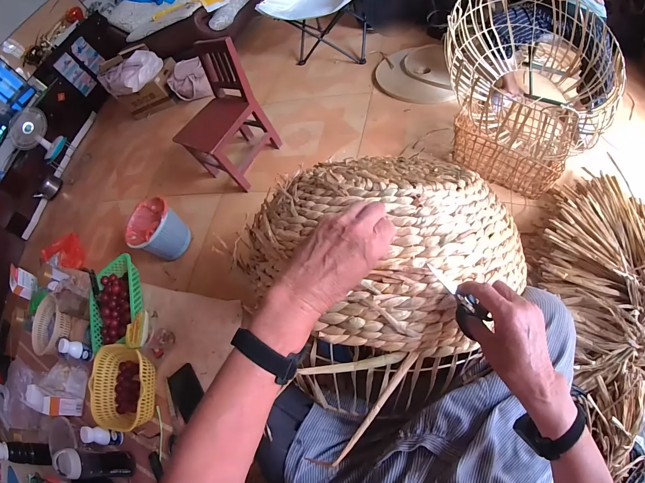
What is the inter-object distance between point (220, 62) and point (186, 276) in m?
0.88

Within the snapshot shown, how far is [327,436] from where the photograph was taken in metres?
0.49

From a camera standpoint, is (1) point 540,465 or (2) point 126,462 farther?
(2) point 126,462

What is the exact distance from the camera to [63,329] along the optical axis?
2.516 feet

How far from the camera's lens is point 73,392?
0.66 m

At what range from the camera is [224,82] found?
1210mm

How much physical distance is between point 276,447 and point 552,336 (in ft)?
1.55

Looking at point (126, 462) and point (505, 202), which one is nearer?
point (126, 462)

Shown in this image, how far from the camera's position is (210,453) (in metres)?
0.25

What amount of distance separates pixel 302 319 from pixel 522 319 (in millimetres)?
241

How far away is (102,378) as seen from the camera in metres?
0.62

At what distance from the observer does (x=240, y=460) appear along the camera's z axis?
0.891ft

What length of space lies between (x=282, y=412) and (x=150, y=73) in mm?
2184

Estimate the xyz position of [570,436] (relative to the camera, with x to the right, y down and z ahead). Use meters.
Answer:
(0.284, 0.205, 0.245)

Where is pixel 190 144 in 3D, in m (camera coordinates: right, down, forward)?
(-0.512, -0.396, 1.210)

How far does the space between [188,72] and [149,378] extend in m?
1.85

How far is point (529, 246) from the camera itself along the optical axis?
90.1 centimetres

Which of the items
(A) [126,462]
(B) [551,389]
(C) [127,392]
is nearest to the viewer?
(B) [551,389]

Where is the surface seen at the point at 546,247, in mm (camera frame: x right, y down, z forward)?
(685, -2, 855)

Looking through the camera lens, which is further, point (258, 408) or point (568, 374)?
point (568, 374)

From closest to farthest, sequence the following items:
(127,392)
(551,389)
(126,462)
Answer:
(551,389), (126,462), (127,392)

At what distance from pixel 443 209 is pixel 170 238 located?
1102 millimetres

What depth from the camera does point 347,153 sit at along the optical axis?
50.49 inches
